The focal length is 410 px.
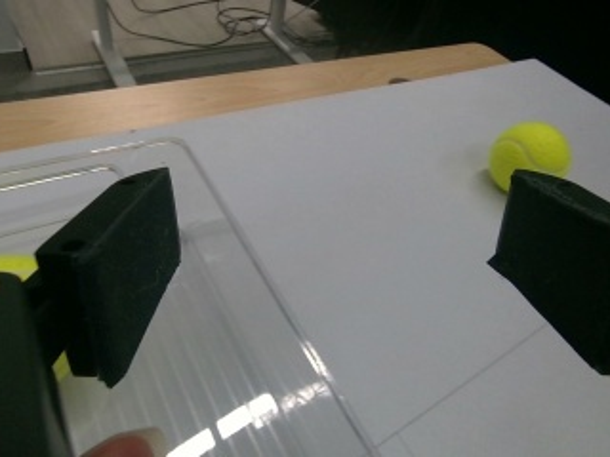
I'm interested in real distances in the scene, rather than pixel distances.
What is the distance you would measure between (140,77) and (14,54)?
40.7cm

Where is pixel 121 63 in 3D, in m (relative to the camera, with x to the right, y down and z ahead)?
(-0.692, -0.622, 1.554)

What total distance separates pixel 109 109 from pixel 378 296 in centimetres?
31.0

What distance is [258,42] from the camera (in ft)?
6.40

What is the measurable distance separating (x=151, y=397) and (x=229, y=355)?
4.3 centimetres

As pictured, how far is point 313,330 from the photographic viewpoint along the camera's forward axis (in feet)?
0.80

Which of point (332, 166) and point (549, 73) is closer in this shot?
point (332, 166)

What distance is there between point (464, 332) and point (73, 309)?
24.6 centimetres

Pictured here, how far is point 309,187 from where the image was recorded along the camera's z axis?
1.077ft

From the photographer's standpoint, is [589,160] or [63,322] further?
[589,160]

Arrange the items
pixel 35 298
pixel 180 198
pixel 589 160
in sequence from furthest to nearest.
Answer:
pixel 589 160 > pixel 180 198 > pixel 35 298

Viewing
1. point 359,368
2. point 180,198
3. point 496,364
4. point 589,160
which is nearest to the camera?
point 359,368

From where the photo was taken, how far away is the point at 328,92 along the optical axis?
491mm

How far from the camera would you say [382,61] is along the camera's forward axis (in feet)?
1.88

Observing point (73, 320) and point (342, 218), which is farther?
point (342, 218)

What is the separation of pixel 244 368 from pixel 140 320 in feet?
0.48

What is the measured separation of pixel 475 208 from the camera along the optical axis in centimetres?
35.5

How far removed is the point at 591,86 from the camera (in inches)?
45.55

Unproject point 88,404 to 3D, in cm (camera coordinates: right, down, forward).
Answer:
(-10.0, 8.2, 19.2)

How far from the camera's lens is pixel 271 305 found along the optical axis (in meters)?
0.25

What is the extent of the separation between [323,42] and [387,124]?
1.82 m

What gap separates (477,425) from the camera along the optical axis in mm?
225

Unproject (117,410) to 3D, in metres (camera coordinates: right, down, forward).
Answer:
(-0.087, 0.085, 0.193)
